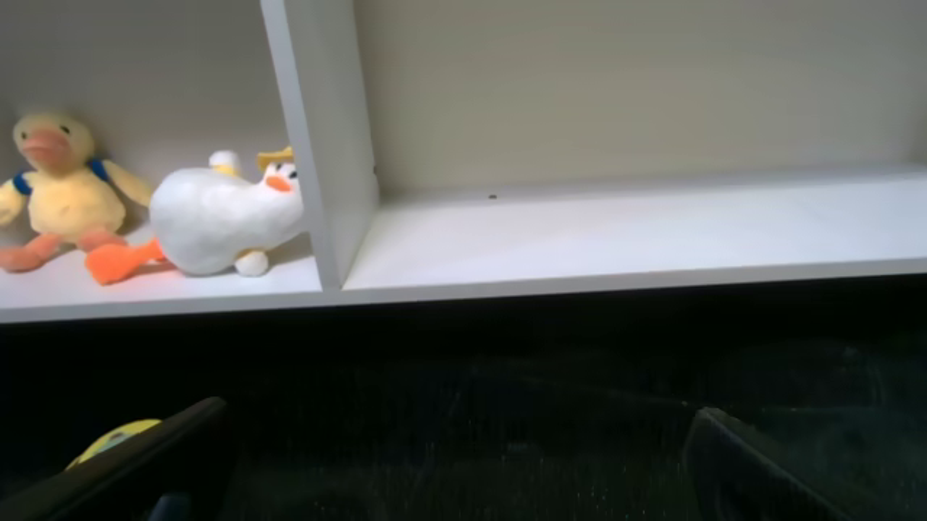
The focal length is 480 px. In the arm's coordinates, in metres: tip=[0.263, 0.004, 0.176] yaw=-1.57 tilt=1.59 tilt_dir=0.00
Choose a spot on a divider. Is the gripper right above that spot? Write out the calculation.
Divider: at (326, 145)
Spot straight below the gripper: below the image
Offset right in the image ≈ -0.091 m
Offset up in the image ≈ 0.231 m
Image right, in the arm's axes = (cos(yaw), sin(yaw)) = (cos(-1.57), sin(-1.57)) = (0.001, -1.000)
Image up, in the arm's axes = (-sin(yaw), cos(yaw)) = (1.000, 0.001)
Move = offset right × image right + offset up × image up = -0.091 × (0.001, -1.000) + 0.231 × (1.000, 0.001) = (0.231, 0.091) m
Goal = tip + move = (0.263, 0.004) + (0.231, 0.091) = (0.494, 0.095) m
Distance to move = √(0.231² + 0.091²) = 0.248 m
Lined up (within 0.02 m)? 0.248 ≥ 0.02, so no
